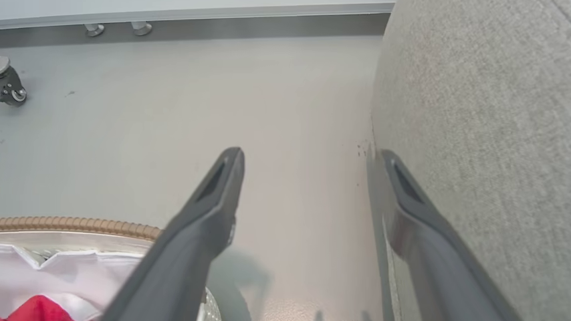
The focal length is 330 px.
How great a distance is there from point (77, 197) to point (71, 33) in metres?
0.417

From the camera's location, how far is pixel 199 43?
62.9 cm

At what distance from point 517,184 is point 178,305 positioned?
121 mm

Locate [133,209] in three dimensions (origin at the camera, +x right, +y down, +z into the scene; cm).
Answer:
(-20.4, 6.6, 45.4)

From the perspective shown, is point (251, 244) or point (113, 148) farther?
point (113, 148)

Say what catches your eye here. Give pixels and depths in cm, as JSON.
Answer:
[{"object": "caster", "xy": [3, 86], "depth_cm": 54.0}, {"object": "basket", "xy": [23, 223], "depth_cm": 28.9}, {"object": "bare floor", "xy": [203, 93], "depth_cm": 55.6}]

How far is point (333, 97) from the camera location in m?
0.525

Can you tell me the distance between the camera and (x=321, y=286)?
0.382m

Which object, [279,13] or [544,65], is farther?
[279,13]

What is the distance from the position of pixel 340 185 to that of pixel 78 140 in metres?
0.417

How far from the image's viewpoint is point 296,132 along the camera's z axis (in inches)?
19.47

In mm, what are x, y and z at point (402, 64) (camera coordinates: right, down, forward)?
(82, -67, 222)

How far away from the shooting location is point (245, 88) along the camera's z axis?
55.3cm

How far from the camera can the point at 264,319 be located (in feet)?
1.219

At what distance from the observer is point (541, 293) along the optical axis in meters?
0.106

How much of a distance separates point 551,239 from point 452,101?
77mm

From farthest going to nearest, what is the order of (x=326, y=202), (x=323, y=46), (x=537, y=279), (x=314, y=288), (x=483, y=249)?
(x=323, y=46) → (x=326, y=202) → (x=314, y=288) → (x=483, y=249) → (x=537, y=279)

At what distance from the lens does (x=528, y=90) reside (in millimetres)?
123
